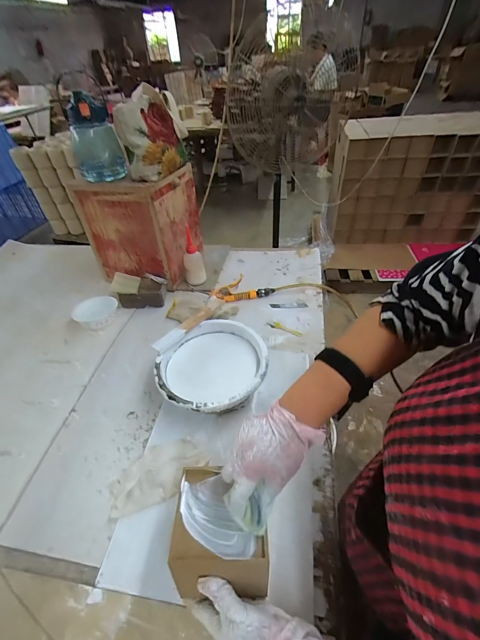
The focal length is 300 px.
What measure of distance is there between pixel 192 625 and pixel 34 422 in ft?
1.475

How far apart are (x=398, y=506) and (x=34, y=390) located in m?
0.710

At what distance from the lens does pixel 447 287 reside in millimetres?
281

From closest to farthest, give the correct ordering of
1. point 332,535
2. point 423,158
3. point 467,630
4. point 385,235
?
point 467,630, point 332,535, point 423,158, point 385,235

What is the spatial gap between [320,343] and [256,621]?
20.68 inches

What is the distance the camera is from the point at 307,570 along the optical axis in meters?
0.418

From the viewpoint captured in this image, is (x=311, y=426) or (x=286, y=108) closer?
(x=311, y=426)

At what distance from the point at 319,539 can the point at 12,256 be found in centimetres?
133.1

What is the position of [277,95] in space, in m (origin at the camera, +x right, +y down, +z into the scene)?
(0.143, -0.843, 1.127)

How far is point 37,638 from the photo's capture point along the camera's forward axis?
384 millimetres

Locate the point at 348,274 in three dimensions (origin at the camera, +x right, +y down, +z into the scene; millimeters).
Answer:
(674, -283, 1867)

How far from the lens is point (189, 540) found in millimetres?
349

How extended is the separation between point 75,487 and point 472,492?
22.49 inches

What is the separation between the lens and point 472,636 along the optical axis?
0.548ft

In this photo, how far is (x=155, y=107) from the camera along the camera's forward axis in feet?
2.383

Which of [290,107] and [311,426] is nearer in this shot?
[311,426]

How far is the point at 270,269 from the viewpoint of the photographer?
995mm

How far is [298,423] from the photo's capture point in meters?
0.338

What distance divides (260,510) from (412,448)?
190 millimetres

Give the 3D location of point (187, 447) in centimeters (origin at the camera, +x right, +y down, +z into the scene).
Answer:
(-9.6, 23.2, 54.5)

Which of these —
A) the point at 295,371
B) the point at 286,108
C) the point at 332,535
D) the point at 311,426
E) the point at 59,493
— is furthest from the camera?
the point at 286,108

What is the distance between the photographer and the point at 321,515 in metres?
0.463

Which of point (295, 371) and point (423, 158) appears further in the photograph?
point (423, 158)
